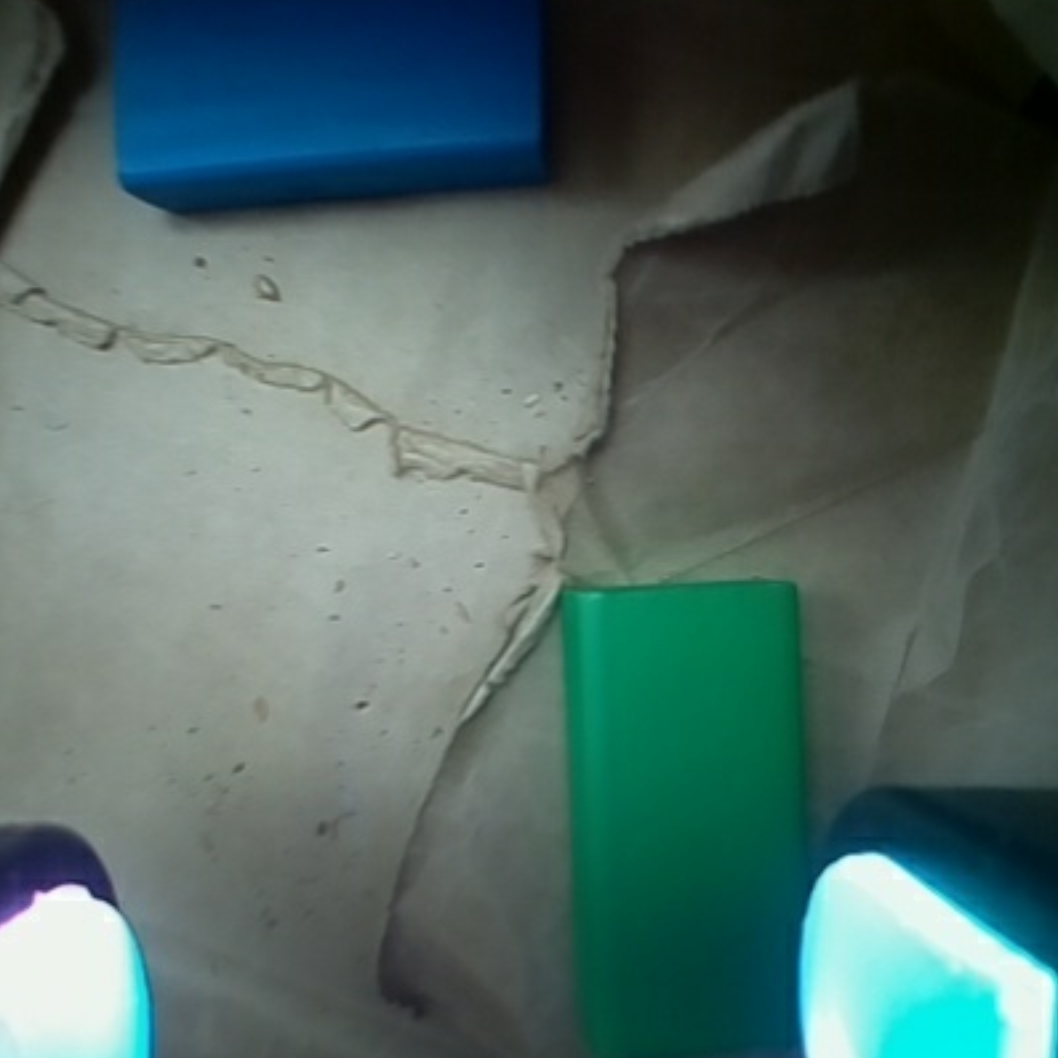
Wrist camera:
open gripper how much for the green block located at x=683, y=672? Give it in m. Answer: 0.030
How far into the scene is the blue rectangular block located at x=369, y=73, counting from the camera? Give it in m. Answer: 0.118
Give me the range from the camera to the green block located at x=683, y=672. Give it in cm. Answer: 11.3
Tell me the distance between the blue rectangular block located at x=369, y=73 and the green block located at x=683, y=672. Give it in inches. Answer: 3.6
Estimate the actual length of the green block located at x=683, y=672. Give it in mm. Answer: 63
